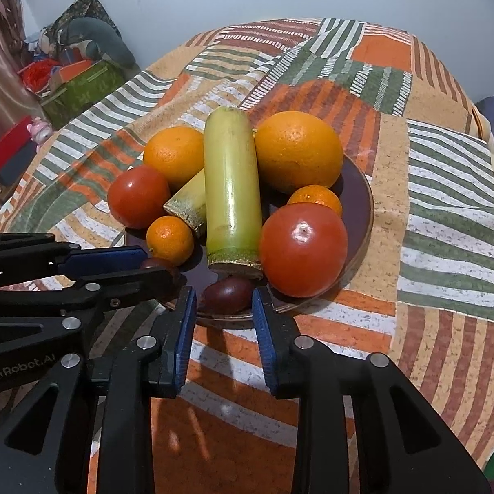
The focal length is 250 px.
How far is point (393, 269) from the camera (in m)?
0.14
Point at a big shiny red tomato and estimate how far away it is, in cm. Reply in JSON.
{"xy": [302, 249], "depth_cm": 10.4}
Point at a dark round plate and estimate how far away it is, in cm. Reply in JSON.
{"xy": [352, 189], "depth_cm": 16.5}
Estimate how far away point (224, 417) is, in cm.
10.7
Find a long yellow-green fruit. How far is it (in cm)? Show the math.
Pixel: (230, 154)
Edge pixels: (205, 193), (259, 191)
Size in the image = sqrt((259 - 205)^2 + (193 - 191)^2) = 54 px
Actual size: about 3.2 cm
Depth = focal length * actual size / size in the image = 250 * 3.2 / 54 = 14.8 cm
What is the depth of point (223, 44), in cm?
40.0
